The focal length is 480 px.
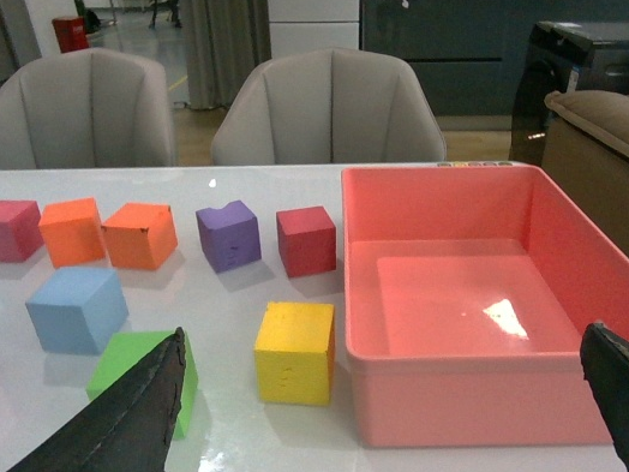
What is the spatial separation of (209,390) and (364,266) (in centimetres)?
24.3

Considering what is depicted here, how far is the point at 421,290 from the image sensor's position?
1.767ft

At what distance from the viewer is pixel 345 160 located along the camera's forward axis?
1.068 m

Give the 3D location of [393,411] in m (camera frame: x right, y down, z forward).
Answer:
(0.056, 0.125, 0.339)

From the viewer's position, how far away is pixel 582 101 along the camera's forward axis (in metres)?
1.471

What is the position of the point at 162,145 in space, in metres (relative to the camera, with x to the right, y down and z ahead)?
(-0.317, -0.188, 1.004)

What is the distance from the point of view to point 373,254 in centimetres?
60.4

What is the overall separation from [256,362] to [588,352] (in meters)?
0.319

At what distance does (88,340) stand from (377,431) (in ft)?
0.936

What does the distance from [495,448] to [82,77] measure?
1.072 m

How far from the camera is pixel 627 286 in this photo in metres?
0.396

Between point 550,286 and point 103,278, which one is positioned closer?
point 103,278

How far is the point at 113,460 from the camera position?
2.88 inches

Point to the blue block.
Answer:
[76,308]

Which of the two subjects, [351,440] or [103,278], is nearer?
[351,440]

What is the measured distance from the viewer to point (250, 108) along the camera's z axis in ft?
3.252

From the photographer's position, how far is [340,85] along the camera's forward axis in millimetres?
1033

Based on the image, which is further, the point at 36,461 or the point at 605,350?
the point at 605,350
